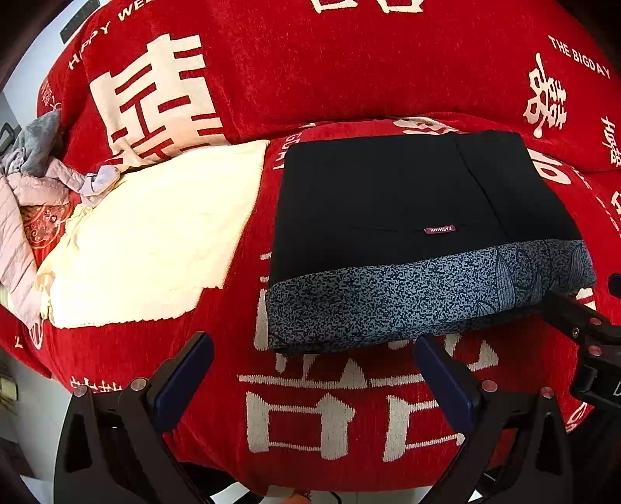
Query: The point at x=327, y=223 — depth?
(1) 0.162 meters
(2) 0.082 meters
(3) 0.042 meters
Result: (1) 0.162 meters
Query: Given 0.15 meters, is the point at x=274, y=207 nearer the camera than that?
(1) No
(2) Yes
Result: (1) No
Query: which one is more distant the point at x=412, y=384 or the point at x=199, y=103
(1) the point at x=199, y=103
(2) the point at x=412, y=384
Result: (1) the point at x=199, y=103
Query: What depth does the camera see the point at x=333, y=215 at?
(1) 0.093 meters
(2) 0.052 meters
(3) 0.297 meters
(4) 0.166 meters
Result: (4) 0.166 meters
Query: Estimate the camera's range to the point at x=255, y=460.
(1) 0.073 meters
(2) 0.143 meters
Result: (2) 0.143 meters
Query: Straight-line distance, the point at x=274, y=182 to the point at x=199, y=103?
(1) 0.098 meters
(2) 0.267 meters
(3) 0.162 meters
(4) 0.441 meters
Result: (2) 0.267 meters
